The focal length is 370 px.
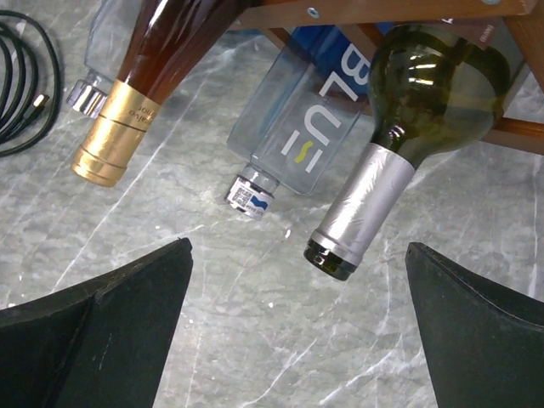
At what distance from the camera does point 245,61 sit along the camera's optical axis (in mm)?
370

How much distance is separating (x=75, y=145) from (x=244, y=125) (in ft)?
0.728

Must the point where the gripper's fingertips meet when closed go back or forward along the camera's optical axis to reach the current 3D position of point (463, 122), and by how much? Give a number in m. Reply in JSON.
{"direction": "forward", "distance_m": 0.019}

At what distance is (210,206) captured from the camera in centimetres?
36.5

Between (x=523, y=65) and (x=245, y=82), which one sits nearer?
(x=523, y=65)

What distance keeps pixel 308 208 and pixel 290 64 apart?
134 millimetres

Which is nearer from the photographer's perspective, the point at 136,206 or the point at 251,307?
the point at 251,307

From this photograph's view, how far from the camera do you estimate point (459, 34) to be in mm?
152

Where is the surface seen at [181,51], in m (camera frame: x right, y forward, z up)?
(-0.053, 0.224, 0.090)

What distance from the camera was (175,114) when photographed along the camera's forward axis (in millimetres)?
380

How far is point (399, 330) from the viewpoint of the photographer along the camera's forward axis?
1.050 ft

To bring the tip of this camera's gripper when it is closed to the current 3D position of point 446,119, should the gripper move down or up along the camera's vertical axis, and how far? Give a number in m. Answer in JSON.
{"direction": "up", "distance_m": 0.058}

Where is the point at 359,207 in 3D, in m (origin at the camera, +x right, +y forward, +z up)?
(0.044, 0.178, -0.002)

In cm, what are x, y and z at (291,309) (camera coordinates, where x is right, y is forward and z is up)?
(1.8, 34.1, -9.8)

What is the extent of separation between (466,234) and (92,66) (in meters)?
0.336

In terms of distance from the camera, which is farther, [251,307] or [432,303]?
[251,307]

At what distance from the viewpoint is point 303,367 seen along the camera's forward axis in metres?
0.335

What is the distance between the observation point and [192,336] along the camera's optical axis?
0.359 metres

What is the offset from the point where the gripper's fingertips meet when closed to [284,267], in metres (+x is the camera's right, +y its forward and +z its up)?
(0.002, 0.197, -0.041)

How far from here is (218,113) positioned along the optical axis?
0.371 m

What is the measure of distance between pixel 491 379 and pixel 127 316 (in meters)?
0.091

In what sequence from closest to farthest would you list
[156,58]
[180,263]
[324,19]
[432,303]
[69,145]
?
[432,303], [180,263], [324,19], [156,58], [69,145]

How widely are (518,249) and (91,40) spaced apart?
38.5cm

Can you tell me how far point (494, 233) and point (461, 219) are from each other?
1.22 inches

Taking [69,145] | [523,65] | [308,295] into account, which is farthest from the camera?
[69,145]

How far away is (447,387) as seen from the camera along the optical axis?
0.321ft

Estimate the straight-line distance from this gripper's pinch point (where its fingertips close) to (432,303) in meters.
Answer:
0.057
